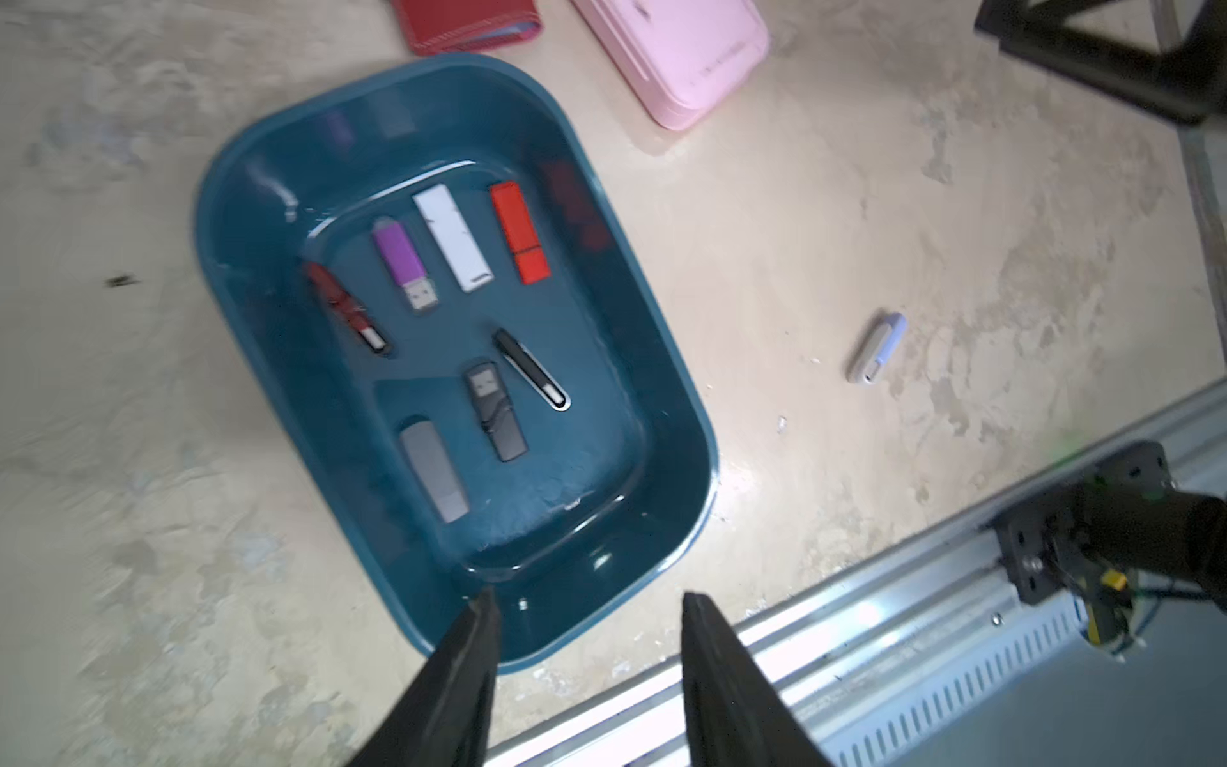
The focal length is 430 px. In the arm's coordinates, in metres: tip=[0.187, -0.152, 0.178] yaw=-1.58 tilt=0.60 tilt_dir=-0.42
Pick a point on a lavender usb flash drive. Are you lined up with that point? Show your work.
Lavender usb flash drive: at (877, 346)
Where the gripper would land if lowered vertically: (526, 487)
Gap right in the picture ≈ 0.248 m
Gap up in the picture ≈ 0.084 m
Picture right, in the arm's axes = (cos(yaw), sin(yaw)) = (cos(-1.58), sin(-1.58)) = (-0.009, -1.000)
Picture up, in the arm's axes = (-sin(yaw), cos(yaw)) = (1.000, -0.009)
Move = gap right × picture right + gap up × picture up = 0.248 × (-0.009, -1.000) + 0.084 × (1.000, -0.009) = (0.082, -0.249) m
Goal = tip + move = (0.187, -0.152) + (0.082, -0.249) = (0.269, -0.401) m
Distance to move = √(0.082² + (-0.249)²) = 0.262 m
Lined up (within 0.02 m)? 0.262 ≥ 0.02, so no
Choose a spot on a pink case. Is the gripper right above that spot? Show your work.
Pink case: at (679, 52)
Where the gripper would land if lowered vertically: (526, 487)
Gap right in the picture ≈ 0.084 m
Gap up in the picture ≈ 0.240 m
Picture right, in the arm's axes = (cos(yaw), sin(yaw)) = (cos(-1.58), sin(-1.58)) = (-0.009, -1.000)
Picture up, in the arm's axes = (-sin(yaw), cos(yaw)) = (1.000, -0.009)
Move = gap right × picture right + gap up × picture up = 0.084 × (-0.009, -1.000) + 0.240 × (1.000, -0.009) = (0.239, -0.086) m
Goal = tip + move = (0.187, -0.152) + (0.239, -0.086) = (0.426, -0.238) m
Distance to move = √(0.239² + (-0.086)²) = 0.254 m
Lined up (within 0.02 m)? 0.254 ≥ 0.02, so no
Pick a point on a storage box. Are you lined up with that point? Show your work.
Storage box: at (254, 218)
Where the gripper would land if lowered vertically: (526, 487)
Gap right in the picture ≈ -0.123 m
Gap up in the picture ≈ 0.120 m
Picture right, in the arm's axes = (cos(yaw), sin(yaw)) = (cos(-1.58), sin(-1.58)) = (-0.009, -1.000)
Picture up, in the arm's axes = (-sin(yaw), cos(yaw)) = (1.000, -0.009)
Move = gap right × picture right + gap up × picture up = -0.123 × (-0.009, -1.000) + 0.120 × (1.000, -0.009) = (0.121, 0.122) m
Goal = tip + move = (0.187, -0.152) + (0.121, 0.122) = (0.308, -0.030) m
Distance to move = √(0.121² + 0.122²) = 0.172 m
Lined up (within 0.02 m)? 0.172 ≥ 0.02, so no
